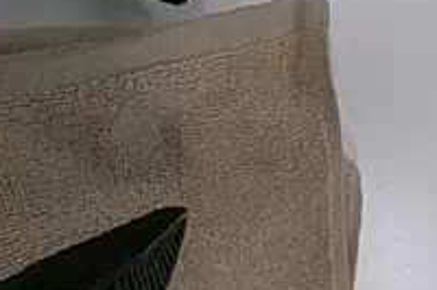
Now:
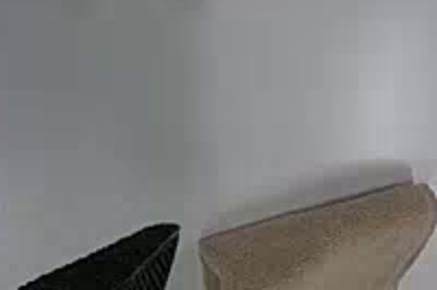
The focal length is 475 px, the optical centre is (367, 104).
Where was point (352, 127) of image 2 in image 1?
out of view
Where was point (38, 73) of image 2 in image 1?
out of view
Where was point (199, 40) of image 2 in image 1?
out of view
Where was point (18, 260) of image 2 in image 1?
out of view
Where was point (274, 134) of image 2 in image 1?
out of view
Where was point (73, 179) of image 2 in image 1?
out of view
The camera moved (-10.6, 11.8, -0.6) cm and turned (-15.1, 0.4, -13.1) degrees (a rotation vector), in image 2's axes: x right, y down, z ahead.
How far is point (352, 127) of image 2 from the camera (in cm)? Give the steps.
Same point in image 1: out of view, so can't triangulate
Estimated depth ≈ 31.7 cm
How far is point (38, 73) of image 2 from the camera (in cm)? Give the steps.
Same point in image 1: out of view, so can't triangulate
Estimated depth ≈ 20.1 cm
